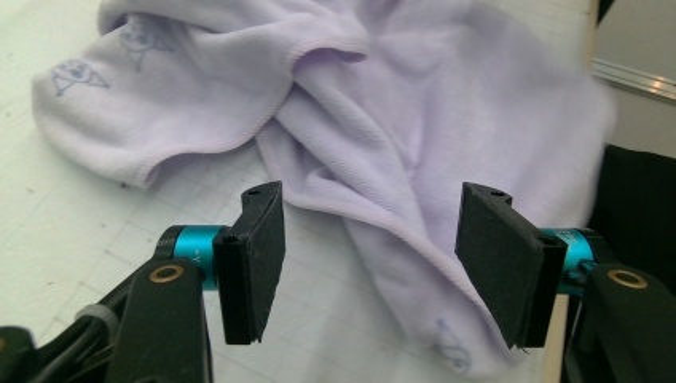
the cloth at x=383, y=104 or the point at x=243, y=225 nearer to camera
The point at x=243, y=225
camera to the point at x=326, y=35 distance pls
Roughly 19.9 centimeters
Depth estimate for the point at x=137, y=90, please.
Roughly 22.6 centimeters
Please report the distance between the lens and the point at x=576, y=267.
Roughly 7.6 centimeters
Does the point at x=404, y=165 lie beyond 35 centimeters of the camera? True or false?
False
